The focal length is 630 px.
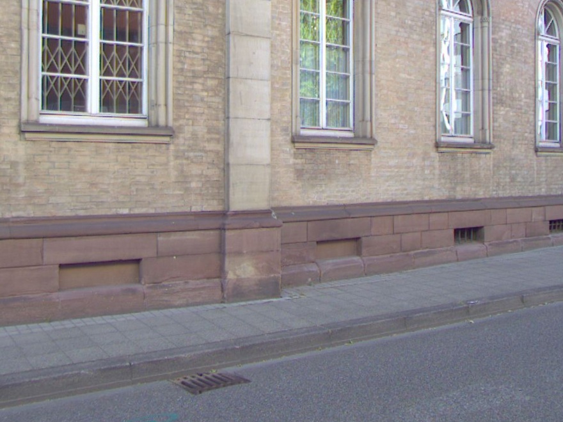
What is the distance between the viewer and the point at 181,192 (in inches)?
262

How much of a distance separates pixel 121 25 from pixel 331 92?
10.8 feet

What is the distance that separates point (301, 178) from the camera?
26.2 ft

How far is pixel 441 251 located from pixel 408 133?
1825 millimetres

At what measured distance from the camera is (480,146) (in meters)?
10.8

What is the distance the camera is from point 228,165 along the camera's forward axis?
22.6 feet

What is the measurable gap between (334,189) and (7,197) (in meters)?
4.26

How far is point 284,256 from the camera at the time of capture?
7770 millimetres

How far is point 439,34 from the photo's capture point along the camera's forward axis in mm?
10247

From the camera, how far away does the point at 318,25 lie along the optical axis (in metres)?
8.38

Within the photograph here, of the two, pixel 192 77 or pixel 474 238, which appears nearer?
pixel 192 77

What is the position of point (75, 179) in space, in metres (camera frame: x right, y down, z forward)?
(-2.03, -0.29, 6.06)

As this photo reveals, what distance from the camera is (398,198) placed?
9.36 m

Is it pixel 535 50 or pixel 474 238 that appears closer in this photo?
pixel 474 238

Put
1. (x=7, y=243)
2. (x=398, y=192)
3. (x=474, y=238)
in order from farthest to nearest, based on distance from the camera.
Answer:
(x=474, y=238), (x=398, y=192), (x=7, y=243)

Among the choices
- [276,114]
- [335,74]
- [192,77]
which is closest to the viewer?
[192,77]

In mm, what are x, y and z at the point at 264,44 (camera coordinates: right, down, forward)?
(-200, -1859, 7199)

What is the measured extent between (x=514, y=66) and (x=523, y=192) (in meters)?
2.16

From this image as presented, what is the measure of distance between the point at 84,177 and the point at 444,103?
651 centimetres

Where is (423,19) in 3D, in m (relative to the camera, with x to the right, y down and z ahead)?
(2.15, -2.79, 9.55)

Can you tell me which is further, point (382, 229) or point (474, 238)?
point (474, 238)

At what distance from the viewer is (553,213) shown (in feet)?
40.8

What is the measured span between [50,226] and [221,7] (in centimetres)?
292
